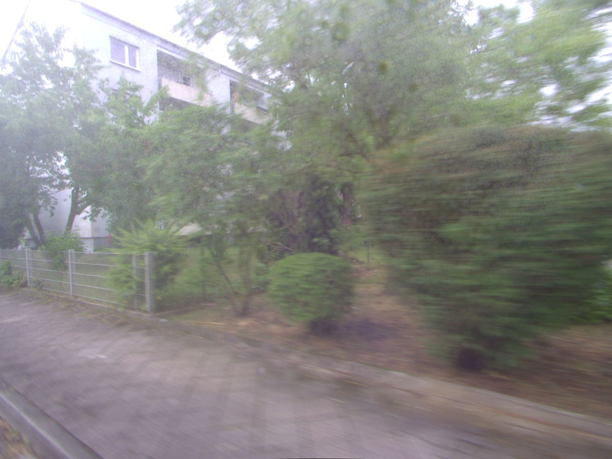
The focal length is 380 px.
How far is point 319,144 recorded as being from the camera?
5306 millimetres

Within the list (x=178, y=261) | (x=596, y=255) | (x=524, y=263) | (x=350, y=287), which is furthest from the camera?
(x=178, y=261)

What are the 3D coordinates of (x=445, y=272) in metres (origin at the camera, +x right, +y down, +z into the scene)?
(0.98, 0.28, 2.59)

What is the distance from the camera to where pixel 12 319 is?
6.29 metres

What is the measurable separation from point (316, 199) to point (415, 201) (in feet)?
19.0

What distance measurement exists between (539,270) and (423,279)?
741 millimetres

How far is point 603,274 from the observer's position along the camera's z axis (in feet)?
7.65

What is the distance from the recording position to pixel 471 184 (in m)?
2.45

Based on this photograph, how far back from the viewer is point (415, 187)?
276cm

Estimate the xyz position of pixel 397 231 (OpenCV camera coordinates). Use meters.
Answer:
(0.69, 0.01, 2.79)

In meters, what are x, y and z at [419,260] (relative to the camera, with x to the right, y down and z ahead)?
(0.88, 0.23, 2.86)

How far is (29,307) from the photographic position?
7.22m

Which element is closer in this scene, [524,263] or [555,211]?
[555,211]

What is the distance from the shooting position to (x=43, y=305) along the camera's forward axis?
7372mm

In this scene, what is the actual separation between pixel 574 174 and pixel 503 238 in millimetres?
554

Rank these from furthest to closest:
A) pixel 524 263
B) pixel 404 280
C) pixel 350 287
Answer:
pixel 350 287 > pixel 404 280 > pixel 524 263

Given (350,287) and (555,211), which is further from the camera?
(350,287)

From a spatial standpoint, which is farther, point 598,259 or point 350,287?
point 350,287

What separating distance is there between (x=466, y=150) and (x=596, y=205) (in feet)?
2.62

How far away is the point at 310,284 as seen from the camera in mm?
4644

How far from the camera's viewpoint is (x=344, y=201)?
2244cm

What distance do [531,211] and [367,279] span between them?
23.2 feet

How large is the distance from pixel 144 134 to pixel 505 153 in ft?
13.1
